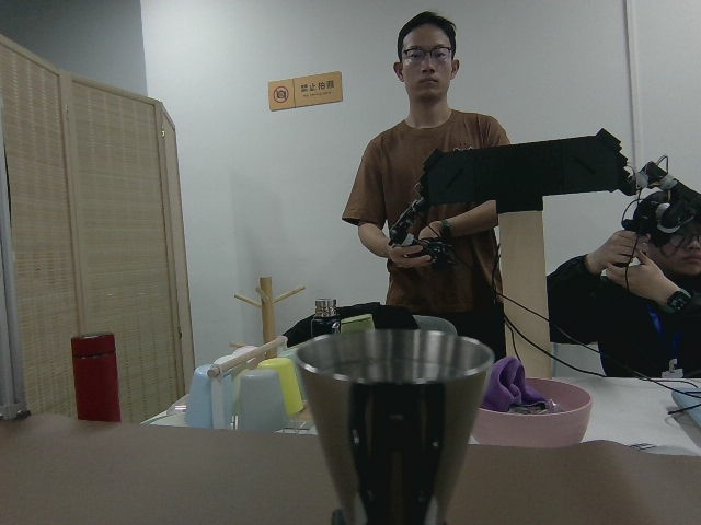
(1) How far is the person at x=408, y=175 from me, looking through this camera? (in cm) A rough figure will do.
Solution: Maybe 158 cm.
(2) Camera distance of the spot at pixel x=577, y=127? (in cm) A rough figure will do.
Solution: Estimated at 234 cm.
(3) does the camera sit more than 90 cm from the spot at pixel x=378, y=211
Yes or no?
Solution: Yes.
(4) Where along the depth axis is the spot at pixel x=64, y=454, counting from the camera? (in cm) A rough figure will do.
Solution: Depth: 63 cm.
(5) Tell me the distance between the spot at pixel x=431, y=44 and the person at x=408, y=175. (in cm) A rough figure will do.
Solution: Looks like 39 cm.
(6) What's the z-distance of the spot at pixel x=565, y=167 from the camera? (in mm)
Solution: I'd estimate 1104 mm.
